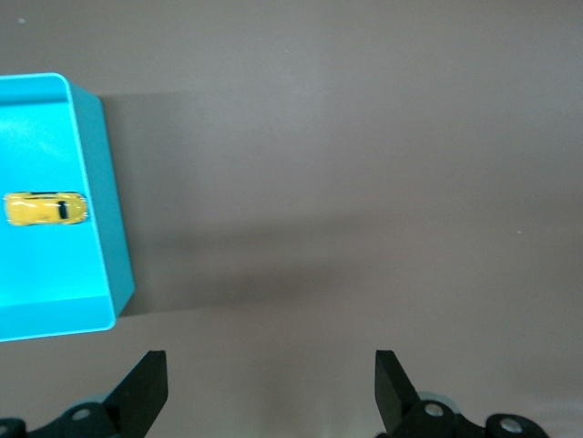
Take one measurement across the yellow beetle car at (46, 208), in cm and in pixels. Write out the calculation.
Physical size ~ 4.5 cm
Opposite edges: (46, 192), (46, 224)
Apparent size = 224 - 192 = 32 px
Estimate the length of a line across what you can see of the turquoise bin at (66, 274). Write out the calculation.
Physical size ~ 31.7 cm
Opposite edges: (66, 79), (66, 333)
Apparent size = 333 - 79 = 254 px
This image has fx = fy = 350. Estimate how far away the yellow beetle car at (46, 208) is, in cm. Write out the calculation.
Depth = focal length * physical size / apparent size = 350 * 4.5 / 32 = 49.2 cm
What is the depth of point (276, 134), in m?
0.523
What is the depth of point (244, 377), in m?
0.604
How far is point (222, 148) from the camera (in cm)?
52.1
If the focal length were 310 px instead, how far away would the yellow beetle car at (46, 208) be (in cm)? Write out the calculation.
Depth = focal length * physical size / apparent size = 310 * 4.5 / 32 = 43.6 cm
